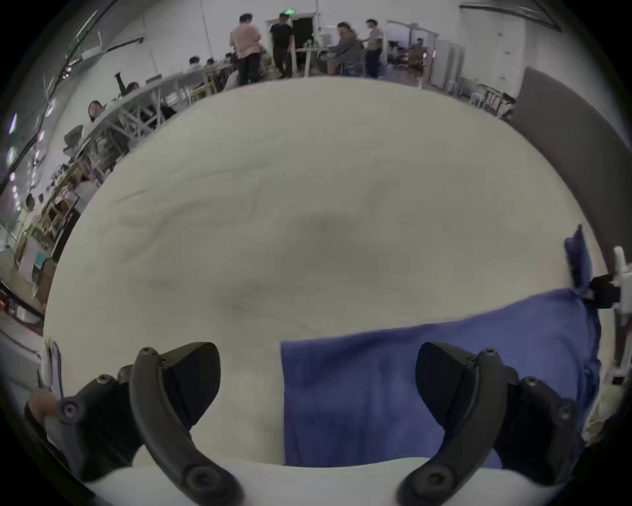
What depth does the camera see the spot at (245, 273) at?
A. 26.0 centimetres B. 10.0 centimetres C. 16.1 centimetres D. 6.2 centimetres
C.
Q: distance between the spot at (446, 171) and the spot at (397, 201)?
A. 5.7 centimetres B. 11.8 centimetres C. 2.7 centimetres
B.
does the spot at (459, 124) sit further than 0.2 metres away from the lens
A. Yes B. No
A.
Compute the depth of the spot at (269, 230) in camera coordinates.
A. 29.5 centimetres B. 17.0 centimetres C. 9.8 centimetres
B.
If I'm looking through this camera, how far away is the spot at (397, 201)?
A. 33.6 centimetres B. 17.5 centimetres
B.
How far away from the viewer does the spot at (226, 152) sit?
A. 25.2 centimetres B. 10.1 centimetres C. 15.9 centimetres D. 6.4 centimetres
A.
